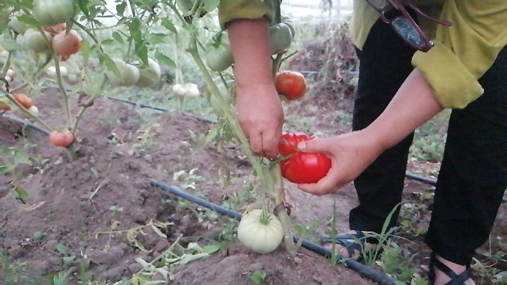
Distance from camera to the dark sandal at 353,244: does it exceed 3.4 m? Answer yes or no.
no
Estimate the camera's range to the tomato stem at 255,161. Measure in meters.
1.29
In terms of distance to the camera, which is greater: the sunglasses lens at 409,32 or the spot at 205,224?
spot at 205,224
